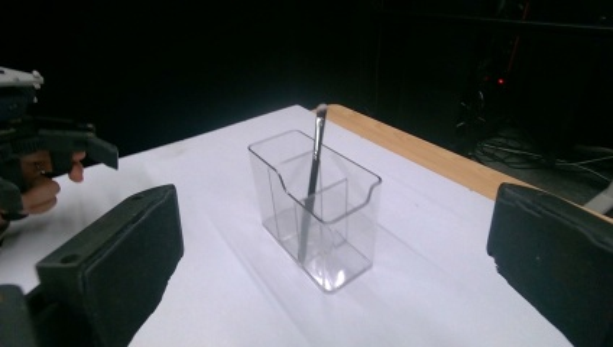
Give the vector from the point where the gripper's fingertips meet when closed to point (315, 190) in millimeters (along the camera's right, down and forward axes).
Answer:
(2, 11, 221)

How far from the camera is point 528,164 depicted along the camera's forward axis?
1.639 meters

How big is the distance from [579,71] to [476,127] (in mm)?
485

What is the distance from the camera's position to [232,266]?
1.042ft

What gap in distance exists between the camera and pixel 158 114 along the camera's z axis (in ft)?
3.495

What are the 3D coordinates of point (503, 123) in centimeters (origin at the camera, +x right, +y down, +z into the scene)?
(121.2, -30.4, 191.2)

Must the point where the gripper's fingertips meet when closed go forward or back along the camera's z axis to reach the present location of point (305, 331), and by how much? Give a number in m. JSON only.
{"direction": "forward", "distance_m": 0.144}

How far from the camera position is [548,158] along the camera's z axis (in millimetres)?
1549

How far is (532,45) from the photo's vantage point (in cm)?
162.8

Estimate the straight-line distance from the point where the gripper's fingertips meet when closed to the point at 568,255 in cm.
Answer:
6.7

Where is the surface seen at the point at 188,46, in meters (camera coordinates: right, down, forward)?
(-0.391, -0.422, 1.045)

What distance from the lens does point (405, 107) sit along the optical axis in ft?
5.271

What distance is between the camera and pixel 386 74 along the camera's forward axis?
155.2cm

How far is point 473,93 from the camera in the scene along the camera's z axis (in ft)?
5.388

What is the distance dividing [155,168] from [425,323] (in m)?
0.422

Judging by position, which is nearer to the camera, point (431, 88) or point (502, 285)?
point (502, 285)

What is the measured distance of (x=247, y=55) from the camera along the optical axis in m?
1.191

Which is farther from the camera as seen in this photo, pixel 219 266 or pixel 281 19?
pixel 281 19

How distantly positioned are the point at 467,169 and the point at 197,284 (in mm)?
404

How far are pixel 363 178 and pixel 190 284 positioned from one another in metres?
0.194

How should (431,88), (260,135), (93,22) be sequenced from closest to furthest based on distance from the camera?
1. (260,135)
2. (93,22)
3. (431,88)

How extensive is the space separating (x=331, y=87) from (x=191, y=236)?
1.256 meters

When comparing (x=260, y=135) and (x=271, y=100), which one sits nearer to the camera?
(x=260, y=135)

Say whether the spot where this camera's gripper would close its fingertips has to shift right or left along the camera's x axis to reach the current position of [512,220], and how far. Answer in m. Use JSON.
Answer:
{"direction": "right", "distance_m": 0.044}

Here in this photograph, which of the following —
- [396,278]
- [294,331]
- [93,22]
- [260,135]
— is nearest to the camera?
[294,331]

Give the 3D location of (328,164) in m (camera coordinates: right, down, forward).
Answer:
(0.022, -0.009, 0.308)

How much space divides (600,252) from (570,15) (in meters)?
1.932
